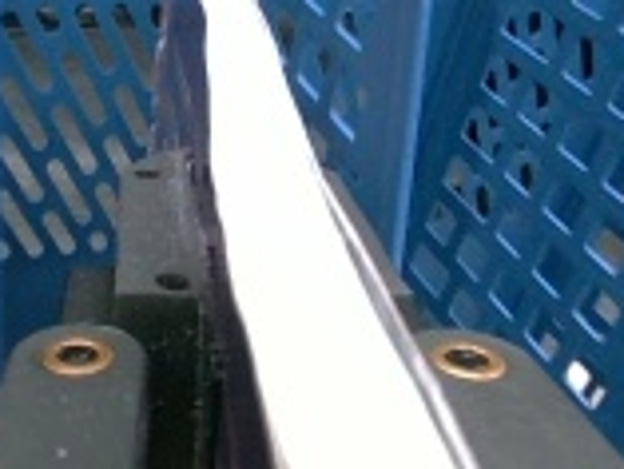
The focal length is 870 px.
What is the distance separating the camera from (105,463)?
0.062 meters

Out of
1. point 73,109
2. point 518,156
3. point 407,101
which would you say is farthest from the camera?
point 518,156

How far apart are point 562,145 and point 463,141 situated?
0.040m

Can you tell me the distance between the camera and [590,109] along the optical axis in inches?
9.75

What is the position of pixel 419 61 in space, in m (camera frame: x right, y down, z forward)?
(0.020, -0.034, 0.173)

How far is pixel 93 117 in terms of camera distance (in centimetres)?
25.2

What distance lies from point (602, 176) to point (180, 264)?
18.2 centimetres

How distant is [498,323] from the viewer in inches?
11.27

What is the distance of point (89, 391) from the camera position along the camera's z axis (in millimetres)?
70

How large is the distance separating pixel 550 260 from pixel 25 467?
23.2 centimetres

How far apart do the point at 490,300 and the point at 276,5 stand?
12.2cm

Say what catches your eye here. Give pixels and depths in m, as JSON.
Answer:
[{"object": "blue dividers", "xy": [538, 105], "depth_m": 0.268}]

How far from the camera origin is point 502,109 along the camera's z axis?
275 millimetres

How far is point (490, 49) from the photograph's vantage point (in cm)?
27.7

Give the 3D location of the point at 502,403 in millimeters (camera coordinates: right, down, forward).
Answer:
(15, 13, 74)

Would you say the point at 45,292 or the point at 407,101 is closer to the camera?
the point at 407,101

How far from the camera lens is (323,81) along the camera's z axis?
8.08 inches
